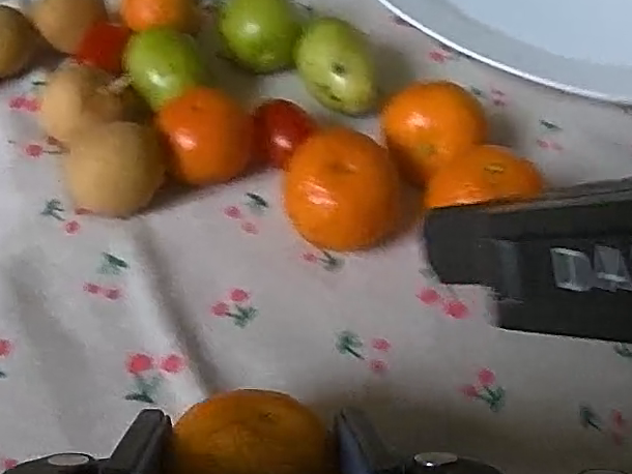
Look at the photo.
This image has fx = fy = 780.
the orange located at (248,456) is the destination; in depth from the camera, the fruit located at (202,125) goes closer
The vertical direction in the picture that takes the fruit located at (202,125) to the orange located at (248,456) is down.
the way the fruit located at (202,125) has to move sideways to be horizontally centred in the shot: right.
